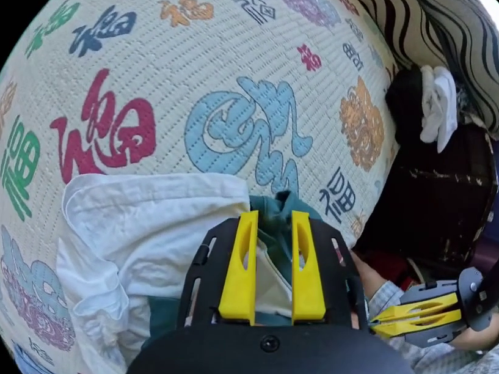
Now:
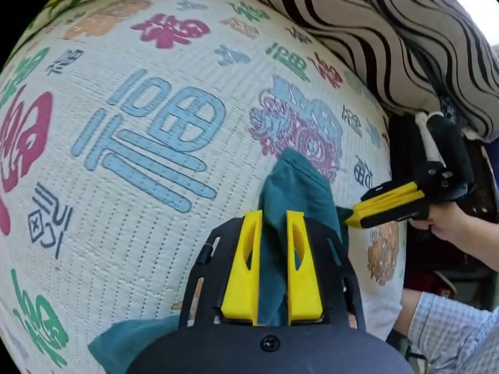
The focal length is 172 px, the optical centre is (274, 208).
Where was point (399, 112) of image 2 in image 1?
[408, 65]
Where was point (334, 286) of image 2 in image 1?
on the gripper
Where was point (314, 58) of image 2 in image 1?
out of view
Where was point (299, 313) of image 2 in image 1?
on the gripper
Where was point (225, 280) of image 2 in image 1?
on the gripper
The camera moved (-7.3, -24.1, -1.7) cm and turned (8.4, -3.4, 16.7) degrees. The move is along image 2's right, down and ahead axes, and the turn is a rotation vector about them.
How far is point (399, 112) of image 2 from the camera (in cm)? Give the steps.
Same point in image 1: (408, 65)
Lens distortion: too large to triangulate
Depth ≈ 42.9 cm
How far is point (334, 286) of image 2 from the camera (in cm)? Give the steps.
Same point in image 1: it moves with the camera, so can't triangulate
Depth ≈ 6.9 cm
